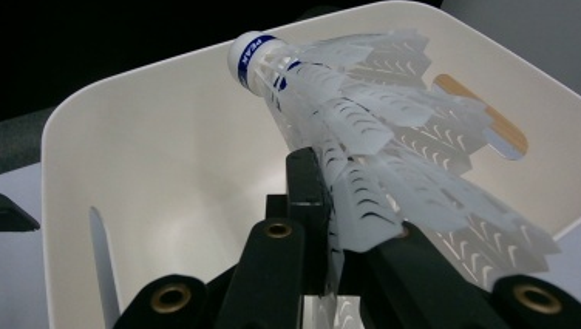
closer one? point (275,305) / the cork nose at pixel (254,57) point (275,305)
For point (394,48) and point (391,234), which is farther from the camera? point (394,48)
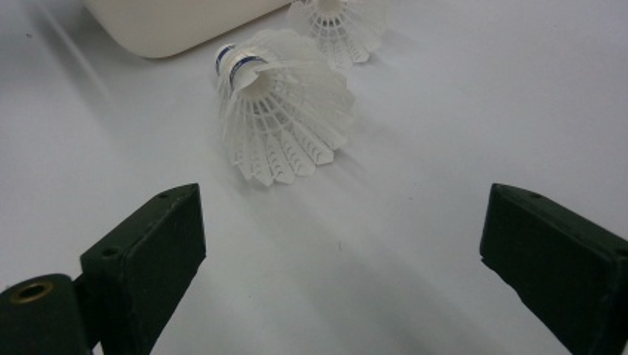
closer one? the white plastic bin at pixel (162,25) / point (194,292) point (194,292)
For point (108,77) and point (511,224), which is farther from the camera? point (108,77)
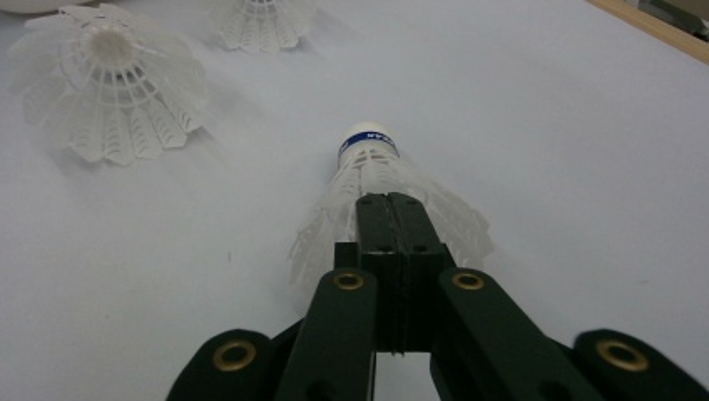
closer one? point (158,381) / point (599,316) point (158,381)
For point (500,299) and the blue-banded white cork at pixel (368,167), which is farther from the camera? the blue-banded white cork at pixel (368,167)
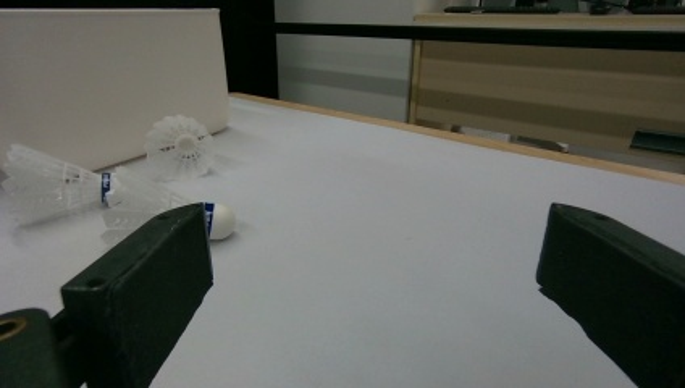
closer one? point (464,59) / point (186,322) point (186,322)
For point (42,264) and point (212,167), which is farther from the camera? point (212,167)
